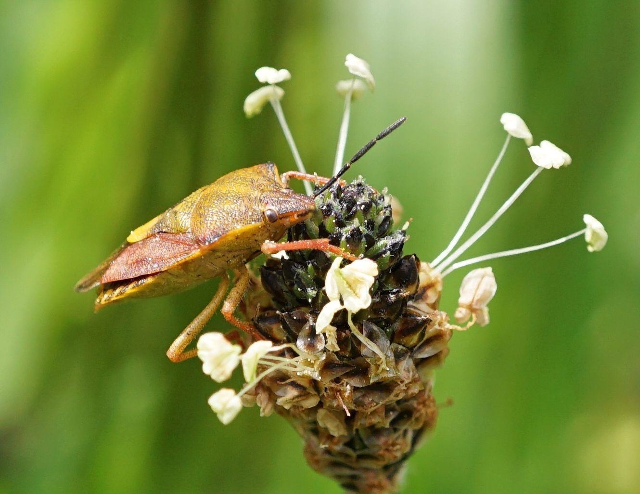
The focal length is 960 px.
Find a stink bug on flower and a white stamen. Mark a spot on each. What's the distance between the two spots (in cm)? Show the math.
Stink bug on flower: pixel (213, 243), depth ~ 4.2 cm
White stamen: pixel (511, 252), depth ~ 4.2 cm
Difference in the image plane ~ 1.3 cm
Depth difference = 4.2 - 4.2 = 0.0 cm
Distance = sqrt(difference in the image plane**2 + depth difference**2) = sqrt(1.3**2 + 0.0**2) = 1.3 cm
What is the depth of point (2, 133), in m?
0.052
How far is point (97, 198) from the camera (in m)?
0.054
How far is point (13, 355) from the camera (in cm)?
5.3
